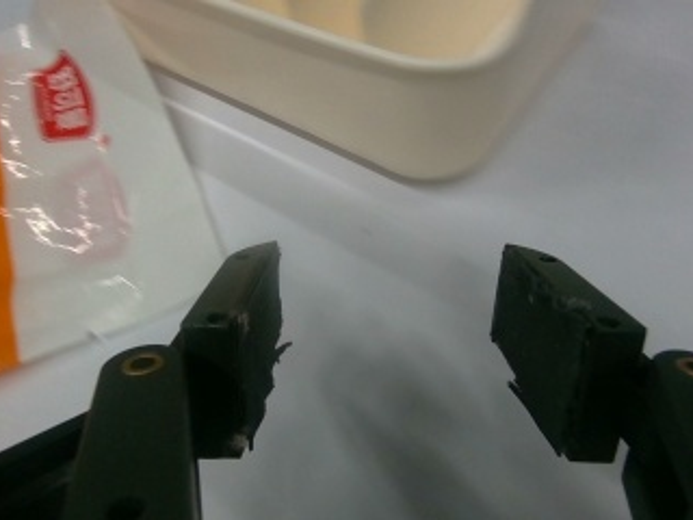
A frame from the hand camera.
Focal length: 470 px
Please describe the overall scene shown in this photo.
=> A black gripper with worn edges is open above a white surface. A shiny plastic packet with red and orange printing lies at the left, and part of a cream-coloured container with rounded corners is visible at the top.
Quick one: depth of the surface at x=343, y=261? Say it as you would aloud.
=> fifteen centimetres
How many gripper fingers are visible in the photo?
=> Two gripper fingers.
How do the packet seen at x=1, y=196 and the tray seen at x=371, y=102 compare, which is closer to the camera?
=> the tray
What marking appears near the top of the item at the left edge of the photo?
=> It bears a red emblem with white characters.
